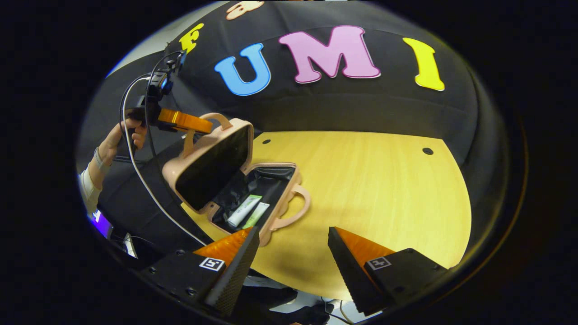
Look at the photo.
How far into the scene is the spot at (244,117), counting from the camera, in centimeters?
84.8
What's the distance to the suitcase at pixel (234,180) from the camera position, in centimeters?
49.6
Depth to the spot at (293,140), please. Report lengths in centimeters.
76.7
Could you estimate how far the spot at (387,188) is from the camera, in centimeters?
35.4
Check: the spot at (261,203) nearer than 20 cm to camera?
No.
